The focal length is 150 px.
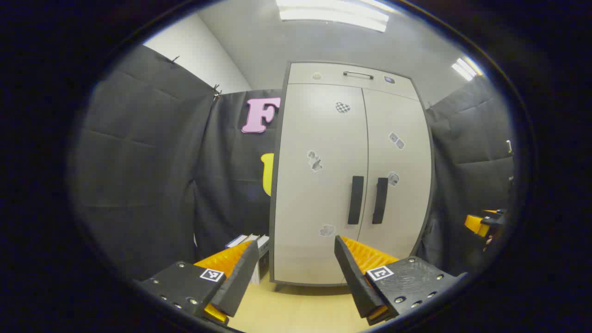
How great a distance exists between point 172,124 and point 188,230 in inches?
33.40

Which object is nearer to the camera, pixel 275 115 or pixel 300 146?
pixel 300 146

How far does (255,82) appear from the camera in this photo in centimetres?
239.1

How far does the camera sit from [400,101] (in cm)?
39.4

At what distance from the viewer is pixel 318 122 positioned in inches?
17.04

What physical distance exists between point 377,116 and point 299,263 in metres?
0.616

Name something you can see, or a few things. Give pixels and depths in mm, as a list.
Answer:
- pale grey double-door shoe cabinet (352, 175): 403 mm
- handle (358, 74): 431 mm

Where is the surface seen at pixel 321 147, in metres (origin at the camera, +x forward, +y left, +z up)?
(0.425, -0.077, 0.071)

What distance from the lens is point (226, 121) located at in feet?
3.377

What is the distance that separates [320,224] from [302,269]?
0.216 metres

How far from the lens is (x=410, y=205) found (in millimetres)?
361

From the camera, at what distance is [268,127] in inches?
39.55

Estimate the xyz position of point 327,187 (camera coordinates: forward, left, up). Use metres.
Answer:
(0.411, -0.094, -0.062)

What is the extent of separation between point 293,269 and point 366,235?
0.933ft

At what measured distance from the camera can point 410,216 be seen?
0.356 metres

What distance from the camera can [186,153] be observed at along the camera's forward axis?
84.8cm

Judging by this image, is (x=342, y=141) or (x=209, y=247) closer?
(x=342, y=141)
